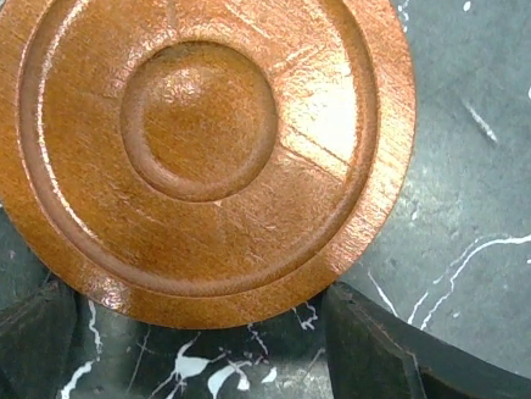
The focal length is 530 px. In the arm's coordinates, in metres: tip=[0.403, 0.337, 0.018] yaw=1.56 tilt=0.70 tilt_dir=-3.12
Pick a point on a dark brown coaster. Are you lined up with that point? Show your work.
Dark brown coaster: pixel (197, 127)
Spot straight below the gripper: (193, 292)
Error right in the image ≈ 0.002 m
Error up in the image ≈ 0.046 m
Image right, in the arm's axes = (cos(yaw), sin(yaw)) = (cos(1.56), sin(1.56)) = (0.011, 1.000)
Image up, in the arm's axes = (-sin(yaw), cos(yaw)) = (-1.000, 0.011)
Move = error right × image right + error up × image up = 0.002 × (0.011, 1.000) + 0.046 × (-1.000, 0.011) = (-0.046, 0.003) m
Goal = tip + move = (0.403, 0.337) + (-0.046, 0.003) = (0.357, 0.340) m
Length of the move = √((-0.046)² + 0.003²) = 0.046 m
Lined up (within 0.02 m)? 0.046 ≥ 0.02, so no
